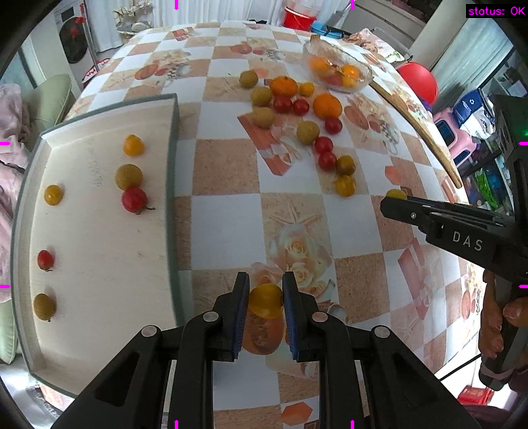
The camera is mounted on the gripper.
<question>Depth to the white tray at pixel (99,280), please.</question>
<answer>0.131 m</answer>
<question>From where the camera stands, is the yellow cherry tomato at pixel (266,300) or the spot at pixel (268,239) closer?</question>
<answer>the yellow cherry tomato at pixel (266,300)</answer>
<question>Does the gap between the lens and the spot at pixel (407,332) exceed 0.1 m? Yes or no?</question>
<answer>yes</answer>
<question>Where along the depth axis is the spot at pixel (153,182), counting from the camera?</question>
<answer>0.167 m</answer>
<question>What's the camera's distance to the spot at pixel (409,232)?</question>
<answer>0.209 m</answer>
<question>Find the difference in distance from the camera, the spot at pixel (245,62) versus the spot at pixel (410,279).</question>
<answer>0.066 m</answer>
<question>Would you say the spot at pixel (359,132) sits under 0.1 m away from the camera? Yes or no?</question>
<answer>no</answer>
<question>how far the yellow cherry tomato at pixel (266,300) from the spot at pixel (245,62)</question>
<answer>0.346 m</answer>
